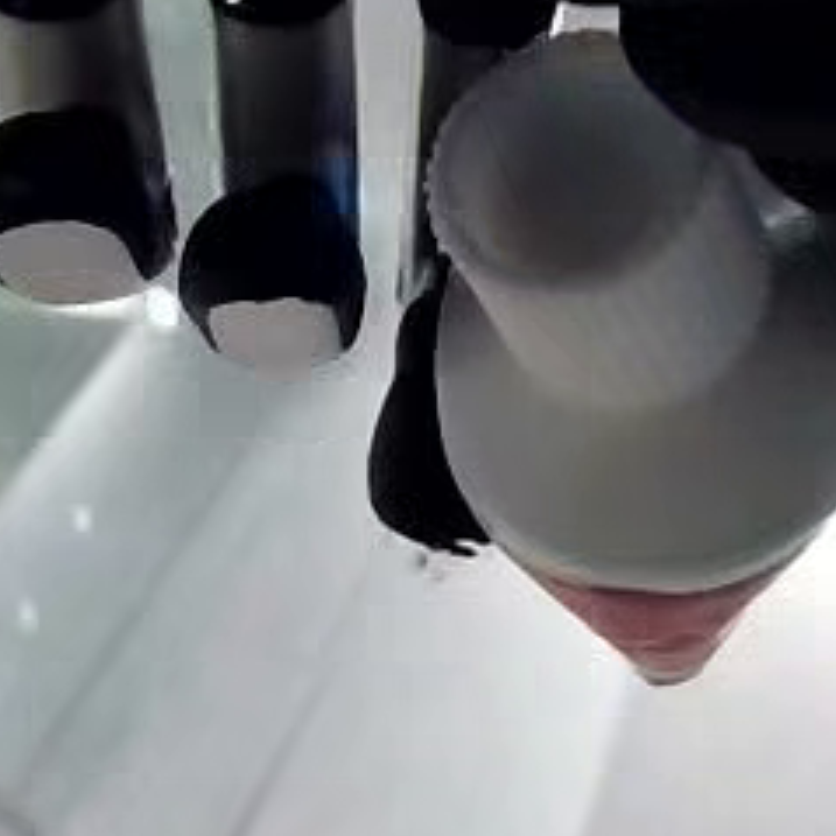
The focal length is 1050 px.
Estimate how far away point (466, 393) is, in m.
0.105
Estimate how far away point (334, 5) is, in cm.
13.3
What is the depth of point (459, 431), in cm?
10.5
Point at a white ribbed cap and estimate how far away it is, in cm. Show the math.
Position in the image: (596, 222)
Edges: (497, 67), (705, 387)
Apparent size = √((705 − 497)² + (387 − 67)²) = 382 px
True size ≈ 3.3 cm
Depth = focal length × true size / apparent size = 1050 × 3.3 / 382 = 9.1 cm
